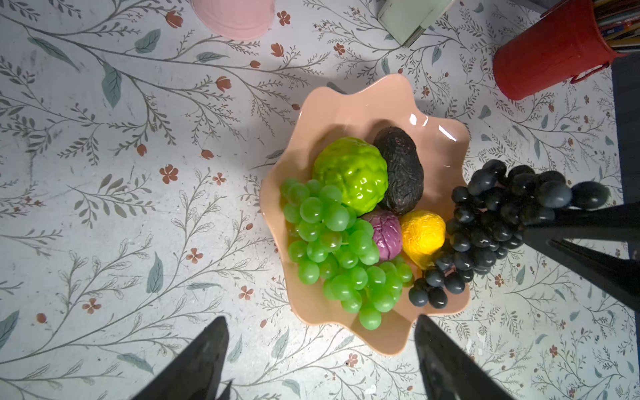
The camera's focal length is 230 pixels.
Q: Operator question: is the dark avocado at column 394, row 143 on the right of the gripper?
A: yes
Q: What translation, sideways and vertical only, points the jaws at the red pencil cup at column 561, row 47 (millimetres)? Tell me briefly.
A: 323 millimetres to the right and 123 millimetres up, roughly.
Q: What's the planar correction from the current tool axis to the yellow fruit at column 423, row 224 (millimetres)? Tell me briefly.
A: Move 111 millimetres to the right and 39 millimetres down.
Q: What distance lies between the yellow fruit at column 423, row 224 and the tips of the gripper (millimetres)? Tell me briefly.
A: 181 millimetres from the fingertips.
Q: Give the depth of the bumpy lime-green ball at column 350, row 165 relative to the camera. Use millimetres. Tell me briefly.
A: Approximately 196 millimetres.
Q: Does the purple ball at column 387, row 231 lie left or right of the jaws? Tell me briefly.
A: Hmm, right.
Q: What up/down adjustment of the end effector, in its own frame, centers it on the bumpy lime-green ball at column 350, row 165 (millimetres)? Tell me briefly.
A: It's 25 millimetres up in the gripper's frame.
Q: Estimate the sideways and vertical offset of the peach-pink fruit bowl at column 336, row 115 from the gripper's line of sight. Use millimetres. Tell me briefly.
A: Slide 20 millimetres to the right and 57 millimetres up.
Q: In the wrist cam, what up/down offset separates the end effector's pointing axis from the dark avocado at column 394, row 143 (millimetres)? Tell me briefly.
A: Shift 32 millimetres up to line up.
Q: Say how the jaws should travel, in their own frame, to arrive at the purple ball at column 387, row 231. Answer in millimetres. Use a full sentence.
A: It's 68 millimetres to the right, 36 millimetres down and 122 millimetres forward.
